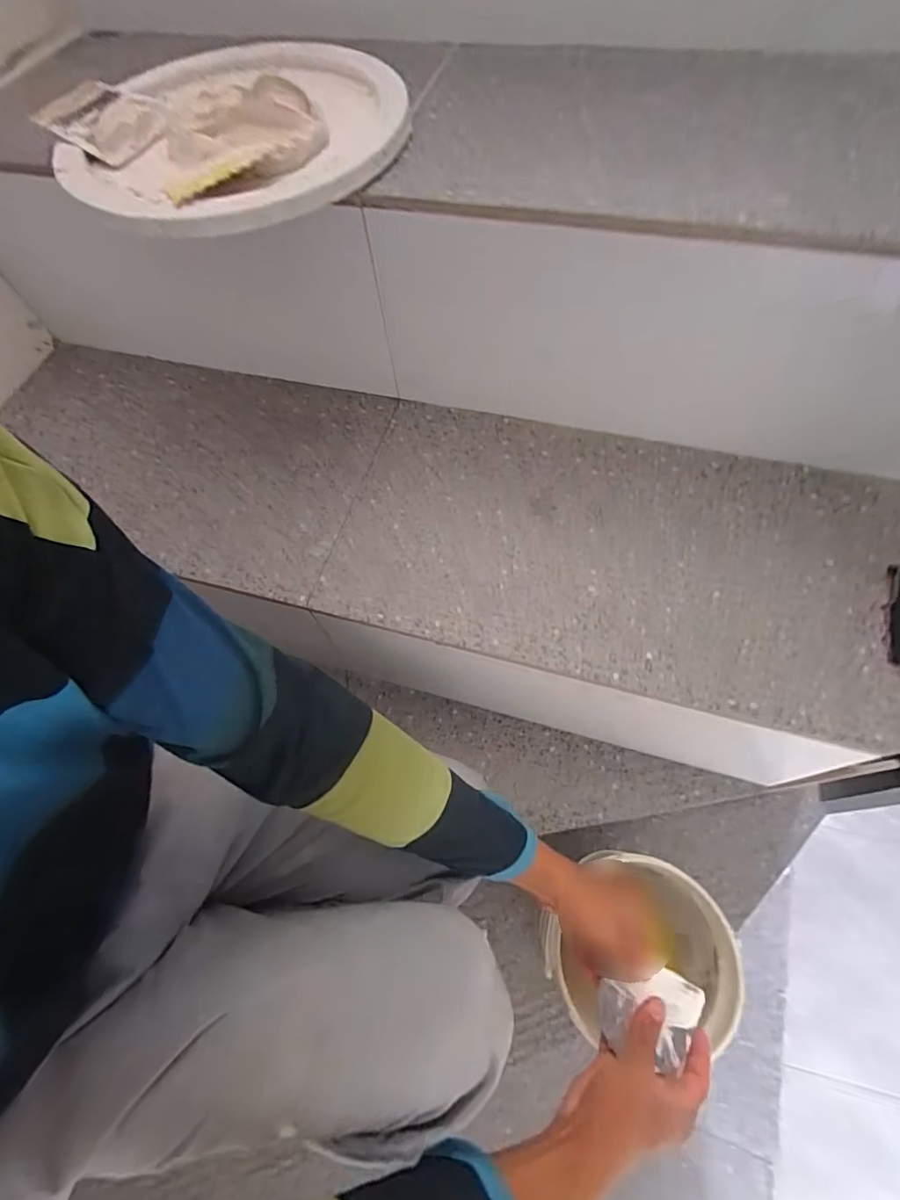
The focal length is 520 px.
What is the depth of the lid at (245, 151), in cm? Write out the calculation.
Endpoints: (58, 184), (406, 85)
Real span ≈ 32.9 cm
Span in pixels = √((406 − 58)² + (184 − 85)²) = 362 px
Depth = focal length × real span ÷ span in pixels = 520 × 32.9 ÷ 362 = 47.3 cm
